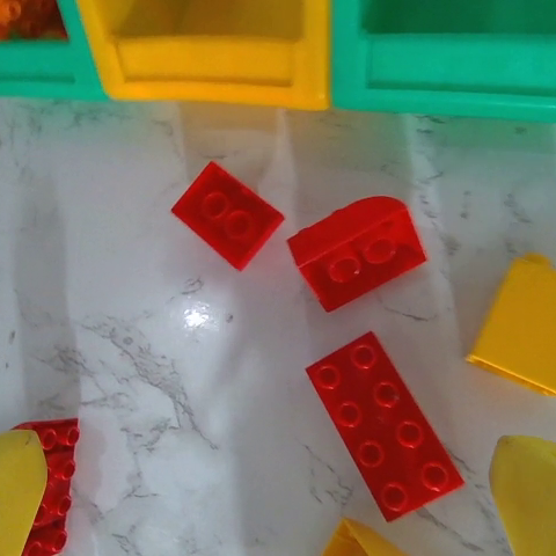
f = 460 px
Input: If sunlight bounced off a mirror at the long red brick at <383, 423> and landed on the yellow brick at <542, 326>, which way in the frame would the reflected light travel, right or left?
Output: right
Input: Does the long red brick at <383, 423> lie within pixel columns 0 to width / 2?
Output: no
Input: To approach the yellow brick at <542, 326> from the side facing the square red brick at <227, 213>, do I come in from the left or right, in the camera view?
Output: left
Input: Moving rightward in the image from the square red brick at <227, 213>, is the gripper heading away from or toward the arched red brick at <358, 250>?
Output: toward
